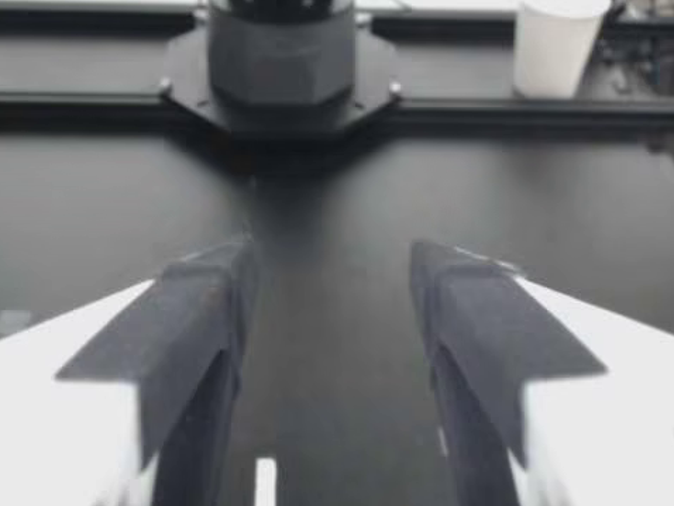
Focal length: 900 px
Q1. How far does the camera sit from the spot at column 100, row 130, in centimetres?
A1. ~72.3 centimetres.

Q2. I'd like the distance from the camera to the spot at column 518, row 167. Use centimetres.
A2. ~70.1 centimetres.

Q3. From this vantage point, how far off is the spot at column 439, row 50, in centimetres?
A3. ~83.4 centimetres.

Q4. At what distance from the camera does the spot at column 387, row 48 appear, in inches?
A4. ~30.8 inches.

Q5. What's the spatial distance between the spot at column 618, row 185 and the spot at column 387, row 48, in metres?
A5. ~0.235 metres.

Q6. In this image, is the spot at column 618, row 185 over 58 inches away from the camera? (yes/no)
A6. No.

